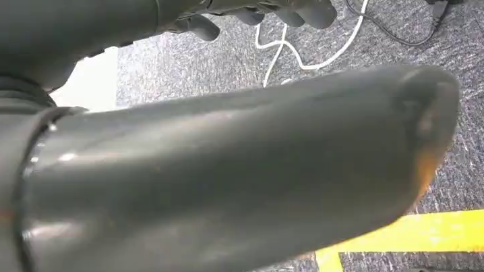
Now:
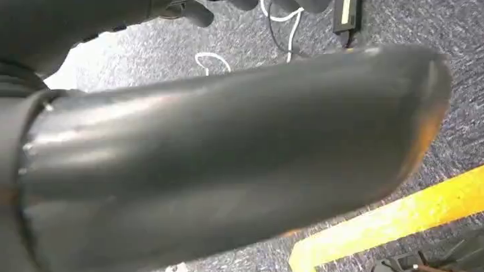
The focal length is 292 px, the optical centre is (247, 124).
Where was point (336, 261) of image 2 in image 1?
[364, 253]
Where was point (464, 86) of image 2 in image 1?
out of view
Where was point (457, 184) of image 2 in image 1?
out of view
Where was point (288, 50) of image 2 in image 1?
[360, 13]
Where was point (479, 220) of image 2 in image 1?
out of view
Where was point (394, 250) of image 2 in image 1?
[437, 262]
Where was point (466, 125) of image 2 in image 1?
out of view
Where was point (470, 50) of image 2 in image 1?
out of view
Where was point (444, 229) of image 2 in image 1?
out of view
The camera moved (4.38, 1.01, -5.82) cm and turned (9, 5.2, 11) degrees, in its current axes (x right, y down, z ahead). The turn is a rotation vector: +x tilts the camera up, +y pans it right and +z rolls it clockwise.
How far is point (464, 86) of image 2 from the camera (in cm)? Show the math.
Same point in image 1: out of view, so can't triangulate
Depth by eye ≈ 47.4 cm
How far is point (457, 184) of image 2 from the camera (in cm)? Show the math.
Same point in image 1: out of view, so can't triangulate
Depth by eye ≈ 45.5 cm
